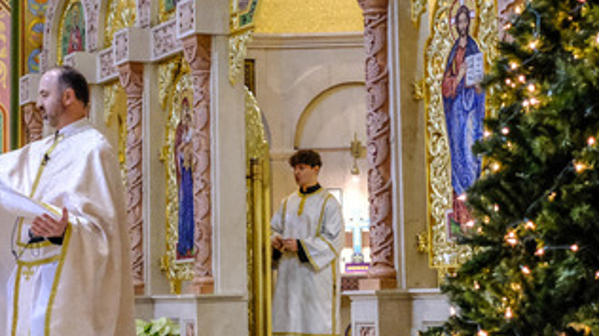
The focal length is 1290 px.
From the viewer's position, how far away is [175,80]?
10408mm

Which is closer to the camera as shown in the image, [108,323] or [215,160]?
[108,323]

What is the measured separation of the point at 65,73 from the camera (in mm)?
6160

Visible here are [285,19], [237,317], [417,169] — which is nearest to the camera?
[417,169]

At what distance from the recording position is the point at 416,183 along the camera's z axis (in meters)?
7.47

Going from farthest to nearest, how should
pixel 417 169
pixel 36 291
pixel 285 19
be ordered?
pixel 285 19
pixel 417 169
pixel 36 291

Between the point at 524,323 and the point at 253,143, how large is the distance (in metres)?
6.18

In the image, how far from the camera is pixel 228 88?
31.2 feet

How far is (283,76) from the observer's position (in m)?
13.3

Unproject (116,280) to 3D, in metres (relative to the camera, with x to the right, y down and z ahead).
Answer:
(-0.85, 0.52, 6.04)

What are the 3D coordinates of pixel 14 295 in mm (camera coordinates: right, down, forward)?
(-1340, 596, 6107)

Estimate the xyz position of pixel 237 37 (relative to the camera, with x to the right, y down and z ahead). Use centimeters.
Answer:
(-45, -96, 950)

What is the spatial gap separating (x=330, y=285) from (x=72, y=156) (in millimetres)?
5167

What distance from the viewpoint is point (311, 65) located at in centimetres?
1331

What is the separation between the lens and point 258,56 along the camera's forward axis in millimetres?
13265

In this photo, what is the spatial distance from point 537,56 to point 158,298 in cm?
658

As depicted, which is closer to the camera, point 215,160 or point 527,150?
point 527,150

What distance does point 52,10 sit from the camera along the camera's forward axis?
1257 cm

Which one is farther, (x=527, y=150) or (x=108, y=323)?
(x=108, y=323)

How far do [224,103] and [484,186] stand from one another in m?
5.75

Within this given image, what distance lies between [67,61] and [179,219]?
2.42m

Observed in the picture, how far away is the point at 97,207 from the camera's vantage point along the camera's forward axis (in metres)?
5.97

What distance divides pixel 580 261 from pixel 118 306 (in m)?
2.93
